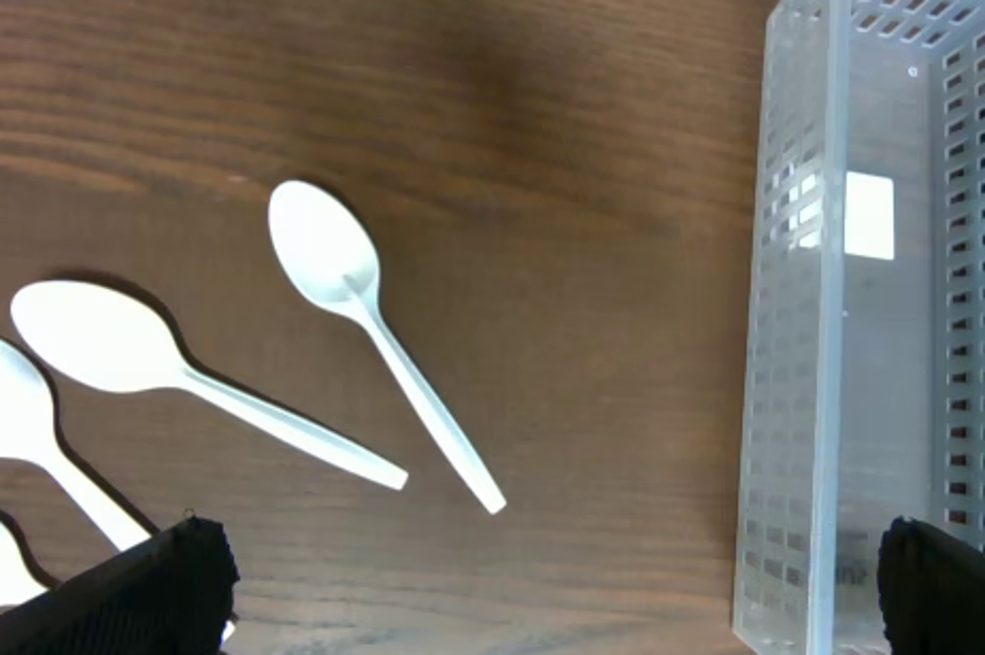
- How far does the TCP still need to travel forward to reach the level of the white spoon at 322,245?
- 216 mm.
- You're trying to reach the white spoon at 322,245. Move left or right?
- Left.
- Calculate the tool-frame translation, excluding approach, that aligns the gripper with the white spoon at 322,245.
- 100 mm left; 35 mm down.
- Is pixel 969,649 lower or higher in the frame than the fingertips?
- Lower.
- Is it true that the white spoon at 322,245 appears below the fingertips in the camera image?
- No.
